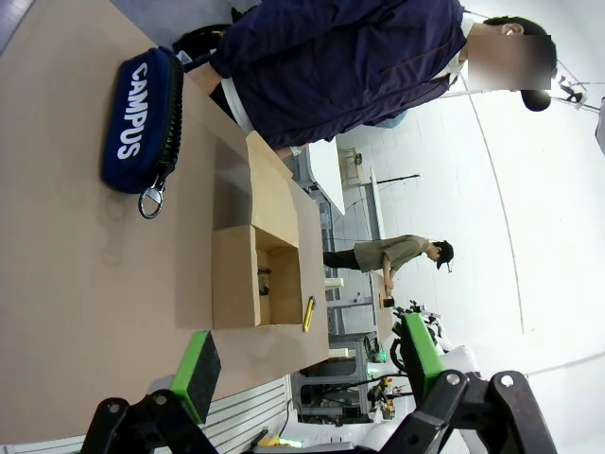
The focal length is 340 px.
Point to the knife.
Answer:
[309, 315]

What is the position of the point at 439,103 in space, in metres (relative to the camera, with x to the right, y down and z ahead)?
(2.033, -1.915, 4.595)

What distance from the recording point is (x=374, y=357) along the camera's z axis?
275.9cm

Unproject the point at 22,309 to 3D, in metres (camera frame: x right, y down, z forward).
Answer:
(-0.284, 0.079, 0.256)

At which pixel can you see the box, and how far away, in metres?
(234, 289), 0.586 metres

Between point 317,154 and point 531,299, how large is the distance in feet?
12.06

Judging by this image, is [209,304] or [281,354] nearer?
[209,304]

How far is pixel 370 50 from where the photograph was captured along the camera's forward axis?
0.68 metres

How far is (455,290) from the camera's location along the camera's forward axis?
397.5 cm

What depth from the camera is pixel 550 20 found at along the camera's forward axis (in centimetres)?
355.8

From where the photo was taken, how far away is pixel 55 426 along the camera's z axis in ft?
0.83

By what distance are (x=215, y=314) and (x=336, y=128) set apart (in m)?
0.61

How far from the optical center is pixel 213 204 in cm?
64.4

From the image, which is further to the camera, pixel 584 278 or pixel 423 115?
pixel 423 115

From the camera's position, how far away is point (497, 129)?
4.14m

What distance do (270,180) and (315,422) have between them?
2595 mm

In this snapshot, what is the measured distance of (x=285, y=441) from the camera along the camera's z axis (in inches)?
36.96

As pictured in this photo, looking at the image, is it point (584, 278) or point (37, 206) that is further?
point (584, 278)

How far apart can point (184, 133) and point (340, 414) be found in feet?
8.81
